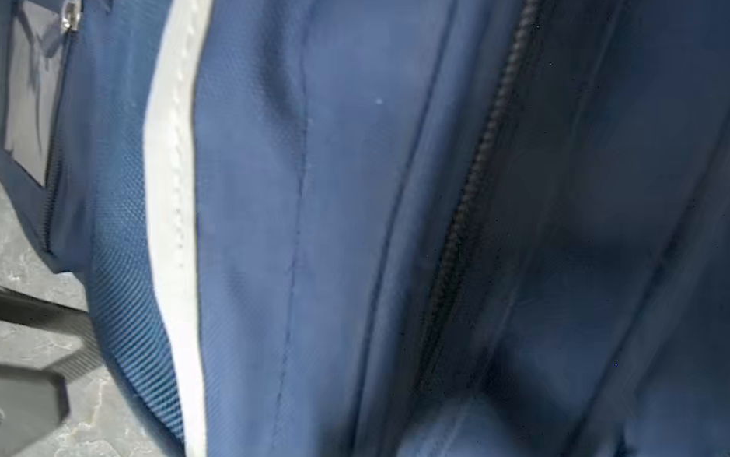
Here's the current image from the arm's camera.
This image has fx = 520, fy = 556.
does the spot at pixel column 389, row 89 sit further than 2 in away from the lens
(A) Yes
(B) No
A

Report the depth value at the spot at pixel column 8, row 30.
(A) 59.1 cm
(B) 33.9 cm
B

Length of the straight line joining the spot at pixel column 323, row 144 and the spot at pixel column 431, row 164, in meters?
0.022 m

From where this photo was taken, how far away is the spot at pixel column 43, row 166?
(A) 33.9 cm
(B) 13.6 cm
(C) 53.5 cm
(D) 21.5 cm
A

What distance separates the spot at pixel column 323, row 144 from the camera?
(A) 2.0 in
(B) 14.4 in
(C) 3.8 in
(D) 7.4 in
C

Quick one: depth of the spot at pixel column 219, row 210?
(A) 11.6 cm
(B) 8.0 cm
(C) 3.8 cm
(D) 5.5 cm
A

